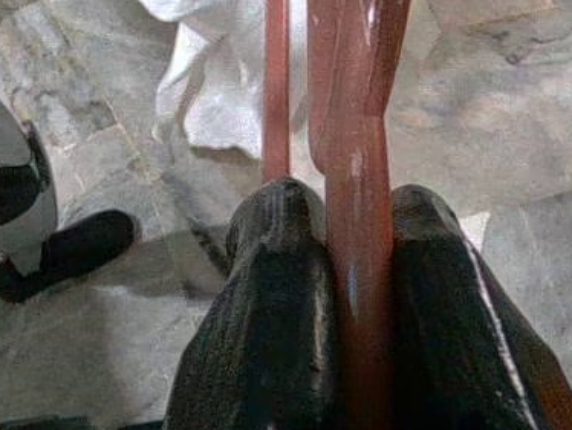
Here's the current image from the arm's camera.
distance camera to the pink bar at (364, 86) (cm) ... 8
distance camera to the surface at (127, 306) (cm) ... 78
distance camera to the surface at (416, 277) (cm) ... 7
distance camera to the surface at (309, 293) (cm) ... 6
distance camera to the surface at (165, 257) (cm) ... 80
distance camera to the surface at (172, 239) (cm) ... 80
